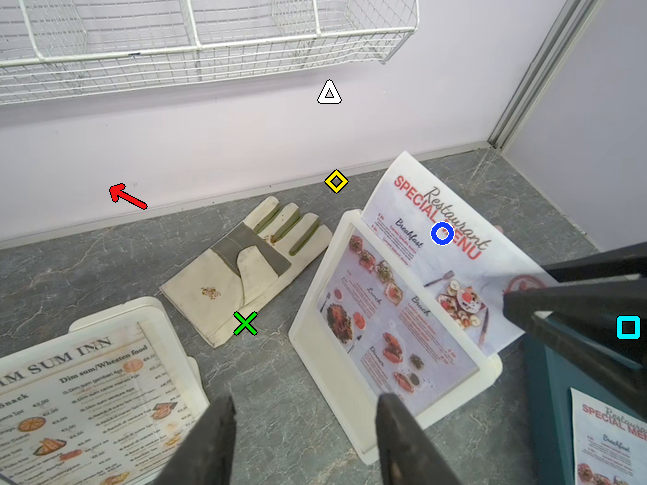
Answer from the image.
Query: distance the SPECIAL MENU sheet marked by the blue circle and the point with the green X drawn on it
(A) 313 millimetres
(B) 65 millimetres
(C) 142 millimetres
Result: (A) 313 millimetres
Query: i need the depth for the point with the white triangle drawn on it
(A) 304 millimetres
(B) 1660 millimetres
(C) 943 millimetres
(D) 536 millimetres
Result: (D) 536 millimetres
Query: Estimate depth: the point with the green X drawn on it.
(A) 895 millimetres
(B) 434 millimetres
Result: (B) 434 millimetres
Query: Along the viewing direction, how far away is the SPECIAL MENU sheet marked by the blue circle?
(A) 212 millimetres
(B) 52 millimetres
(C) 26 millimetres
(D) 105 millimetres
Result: (A) 212 millimetres
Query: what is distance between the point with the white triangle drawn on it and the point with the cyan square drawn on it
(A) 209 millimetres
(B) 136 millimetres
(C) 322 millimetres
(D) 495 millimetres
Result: (D) 495 millimetres
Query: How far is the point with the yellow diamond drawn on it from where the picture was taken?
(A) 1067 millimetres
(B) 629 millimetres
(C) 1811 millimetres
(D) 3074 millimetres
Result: (B) 629 millimetres
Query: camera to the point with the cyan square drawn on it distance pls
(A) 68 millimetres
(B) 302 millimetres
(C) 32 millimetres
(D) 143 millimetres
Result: (D) 143 millimetres
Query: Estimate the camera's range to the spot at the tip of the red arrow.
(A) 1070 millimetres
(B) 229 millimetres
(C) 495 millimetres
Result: (C) 495 millimetres
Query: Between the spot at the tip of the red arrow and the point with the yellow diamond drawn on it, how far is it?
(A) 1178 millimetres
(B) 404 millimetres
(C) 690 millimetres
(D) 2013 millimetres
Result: (B) 404 millimetres
